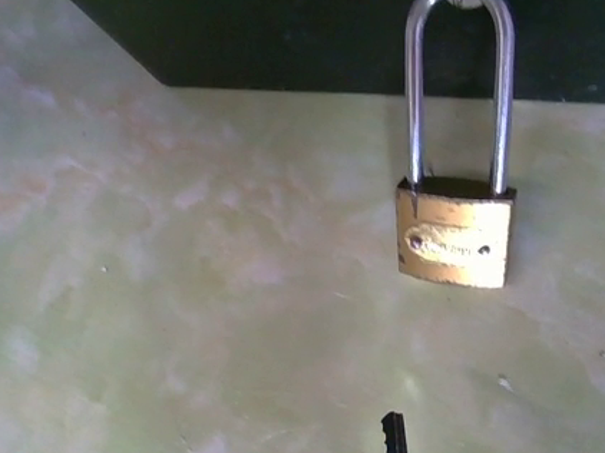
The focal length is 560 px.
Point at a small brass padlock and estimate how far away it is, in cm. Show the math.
Pixel: (453, 220)
Opposite edges: (410, 126), (509, 132)
Size in the image = sqrt((509 - 410)**2 + (132 - 126)**2) = 99 px
Physical size ~ 2.3 cm
Distance = focal length * physical size / size in the image = 560 * 2.3 / 99 = 13.0 cm
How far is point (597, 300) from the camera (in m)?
0.148
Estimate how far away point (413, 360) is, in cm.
15.7
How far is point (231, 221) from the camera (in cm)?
18.0
